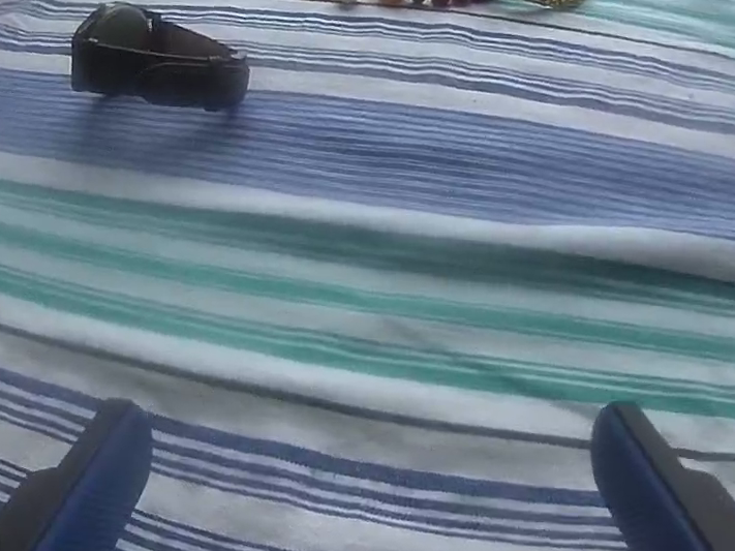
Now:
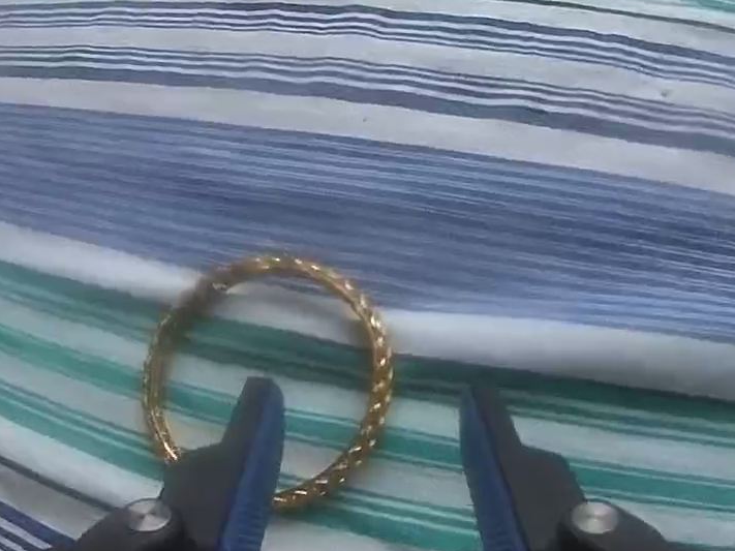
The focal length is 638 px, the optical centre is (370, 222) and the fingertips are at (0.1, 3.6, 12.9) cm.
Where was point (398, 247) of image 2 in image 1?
[518, 186]
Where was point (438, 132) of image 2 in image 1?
[532, 112]
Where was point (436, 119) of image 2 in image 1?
[528, 103]
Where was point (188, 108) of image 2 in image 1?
[314, 86]
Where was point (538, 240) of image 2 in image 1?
[620, 185]
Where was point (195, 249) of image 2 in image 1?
[343, 189]
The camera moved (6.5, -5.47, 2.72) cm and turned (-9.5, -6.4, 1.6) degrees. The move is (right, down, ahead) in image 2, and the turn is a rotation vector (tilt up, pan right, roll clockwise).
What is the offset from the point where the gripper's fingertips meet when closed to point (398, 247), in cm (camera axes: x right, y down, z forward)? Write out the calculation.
Same point in image 1: (518, 186)
Lens distortion: small
With the camera's turn undone = (518, 186) rotated by (9.5, 6.4, -1.6) degrees = (598, 69)
Disparity in x = 598 − 398 = 200 px
Pixels from centre = 598 − 370 = 228 px
Depth = (focal length × move right − pixels from centre × move ahead) ÷ disparity = (638 × 6.5 − 228 × 2.72) ÷ 200 = (4147 − 620.16) ÷ 200 = 3526.84 ÷ 200 = 17.6 cm
Right of the camera = (x − centre x) × depth ÷ focal length = (398 − 370) × 17.6 ÷ 638 = 0.8 cm
Down from the camera = (y − centre y) × depth ÷ focal length = (247 − 222) × 17.6 ÷ 638 = 0.7 cm
Offset = (right, down, depth) − fingertips = (0.8, 0.7, 17.6) − (0.1, 3.6, 12.9) = (0.7, -2.9, 4.7) cm
Would the fingertips close on that exact spot? no
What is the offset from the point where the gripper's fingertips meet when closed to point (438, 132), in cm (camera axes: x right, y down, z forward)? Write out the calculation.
Same point in image 1: (532, 112)
Lens distortion: small
With the camera's turn undone = (532, 112) rotated by (9.5, 6.4, -1.6) degrees = (615, -14)
Disparity in x = 615 − 438 = 177 px
Pixels from centre = 615 − 370 = 245 px
Depth = (focal length × move right − pixels from centre × move ahead) ÷ disparity = (638 × 6.5 − 245 × 2.72) ÷ 177 = (4147 − 666.4) ÷ 177 = 3480.6 ÷ 177 = 19.7 cm
Right of the camera = (x − centre x) × depth ÷ focal length = (438 − 370) × 19.7 ÷ 638 = 2.1 cm
Down from the camera = (y − centre y) × depth ÷ focal length = (132 − 222) × 19.7 ÷ 638 = -2.8 cm
Offset = (right, down, depth) − fingertips = (2.1, -2.8, 19.7) − (0.1, 3.6, 12.9) = (2.0, -6.4, 6.8) cm
Would the fingertips close on that exact spot? no
